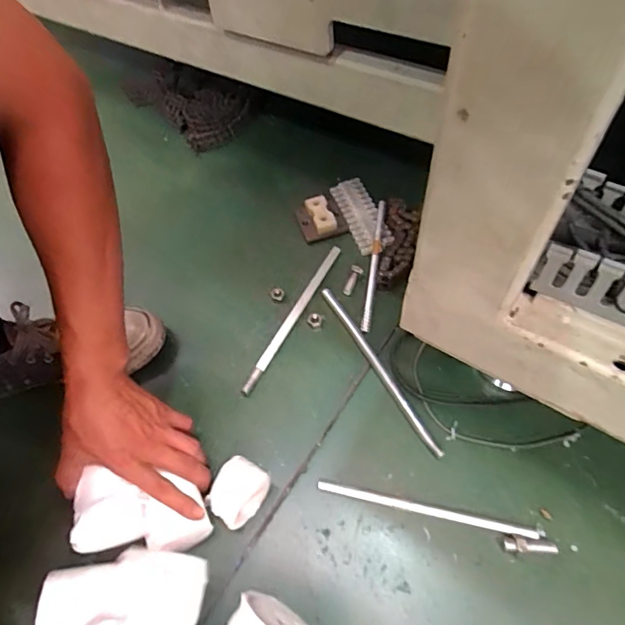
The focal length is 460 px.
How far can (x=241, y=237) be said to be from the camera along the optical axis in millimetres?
719

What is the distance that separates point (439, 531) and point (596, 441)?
19.8 centimetres

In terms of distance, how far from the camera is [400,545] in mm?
463

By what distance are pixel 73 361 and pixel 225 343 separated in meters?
0.230

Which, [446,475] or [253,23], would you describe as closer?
[446,475]

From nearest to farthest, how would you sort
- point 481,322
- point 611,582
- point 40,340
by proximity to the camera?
point 481,322 → point 611,582 → point 40,340

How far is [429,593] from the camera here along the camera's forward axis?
439 mm

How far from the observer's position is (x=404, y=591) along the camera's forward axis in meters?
0.442

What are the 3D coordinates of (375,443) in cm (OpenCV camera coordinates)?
(7.1, 14.8, 52.1)

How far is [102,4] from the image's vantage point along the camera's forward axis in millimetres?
736

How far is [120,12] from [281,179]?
1.202 feet

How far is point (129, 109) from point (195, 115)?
16.2 centimetres

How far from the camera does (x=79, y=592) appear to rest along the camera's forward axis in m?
0.433

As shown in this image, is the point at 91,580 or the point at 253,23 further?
the point at 253,23

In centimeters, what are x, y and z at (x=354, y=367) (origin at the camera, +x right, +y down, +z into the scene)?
(5.2, 6.8, 57.4)

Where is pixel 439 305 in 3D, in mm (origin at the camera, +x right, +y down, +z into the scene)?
(106, -6, 385)

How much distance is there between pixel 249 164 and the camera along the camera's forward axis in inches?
31.89

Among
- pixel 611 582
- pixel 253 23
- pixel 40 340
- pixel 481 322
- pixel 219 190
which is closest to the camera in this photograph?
pixel 481 322

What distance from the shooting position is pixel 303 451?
527mm

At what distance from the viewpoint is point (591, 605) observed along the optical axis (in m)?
0.429

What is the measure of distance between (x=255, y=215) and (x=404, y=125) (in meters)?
0.273

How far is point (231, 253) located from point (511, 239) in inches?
19.17

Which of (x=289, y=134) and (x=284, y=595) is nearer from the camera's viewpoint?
(x=284, y=595)
